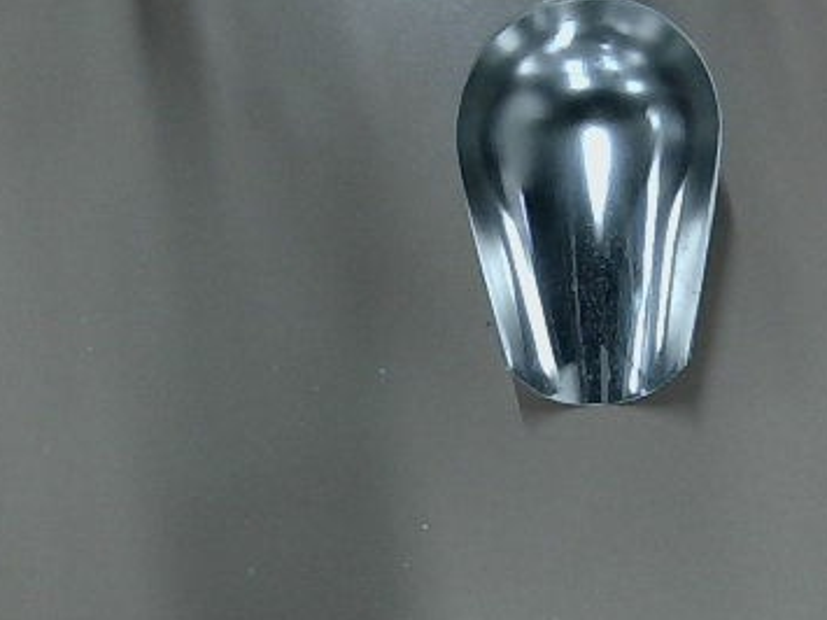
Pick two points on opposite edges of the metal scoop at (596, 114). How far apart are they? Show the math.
Physical span ≈ 9.4 cm
Opposite edges: (460, 114), (718, 114)
Span in pixels = 718 − 460 = 258 px
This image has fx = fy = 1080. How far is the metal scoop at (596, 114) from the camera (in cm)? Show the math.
Distance = focal length × physical span / span in pixels = 1080 × 9.4 / 258 = 39.3 cm
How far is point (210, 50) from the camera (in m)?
0.447
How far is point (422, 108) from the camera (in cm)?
43.7
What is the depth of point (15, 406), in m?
0.439
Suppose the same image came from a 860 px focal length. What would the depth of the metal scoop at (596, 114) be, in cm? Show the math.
Distance = focal length × physical span / span in pixels = 860 × 9.4 / 258 = 31.3 cm
